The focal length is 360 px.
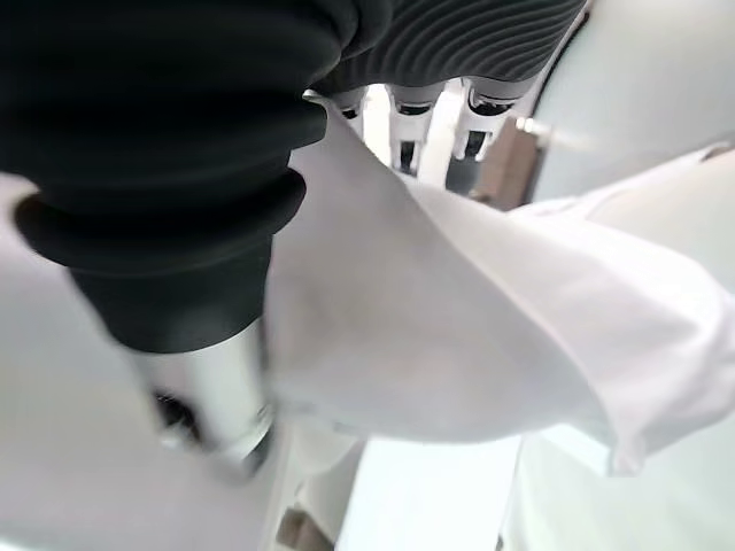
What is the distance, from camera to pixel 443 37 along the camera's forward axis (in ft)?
0.233

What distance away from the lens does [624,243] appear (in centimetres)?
13.3

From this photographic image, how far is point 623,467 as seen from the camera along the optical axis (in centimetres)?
13.4

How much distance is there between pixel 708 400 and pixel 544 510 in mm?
487

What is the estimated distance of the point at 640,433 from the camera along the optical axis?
117 millimetres

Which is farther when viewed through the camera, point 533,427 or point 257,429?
point 533,427

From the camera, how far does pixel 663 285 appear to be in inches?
4.65

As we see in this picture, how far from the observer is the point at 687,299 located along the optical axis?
118 millimetres

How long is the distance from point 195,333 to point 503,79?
0.092 meters

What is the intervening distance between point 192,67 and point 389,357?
81 millimetres

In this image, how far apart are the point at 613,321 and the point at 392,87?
9.9cm

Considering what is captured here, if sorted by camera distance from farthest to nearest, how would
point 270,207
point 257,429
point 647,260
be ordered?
point 647,260 > point 257,429 > point 270,207

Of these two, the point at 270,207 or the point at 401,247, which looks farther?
the point at 401,247

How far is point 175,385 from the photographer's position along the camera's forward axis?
0.229 ft

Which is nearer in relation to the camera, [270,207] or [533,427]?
[270,207]

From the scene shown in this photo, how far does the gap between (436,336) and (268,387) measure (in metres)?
0.049

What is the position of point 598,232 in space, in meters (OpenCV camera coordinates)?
(0.104, -0.025, 0.155)

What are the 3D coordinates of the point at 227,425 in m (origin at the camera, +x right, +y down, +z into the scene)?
(-0.029, 0.031, 0.084)

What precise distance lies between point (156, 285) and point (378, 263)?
2.49 inches

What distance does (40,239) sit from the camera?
0.045 meters

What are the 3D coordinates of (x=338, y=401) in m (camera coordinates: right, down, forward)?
(-0.004, 0.030, 0.101)

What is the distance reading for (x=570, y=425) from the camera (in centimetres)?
12.2

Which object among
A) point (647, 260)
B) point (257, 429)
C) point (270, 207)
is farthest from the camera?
point (647, 260)
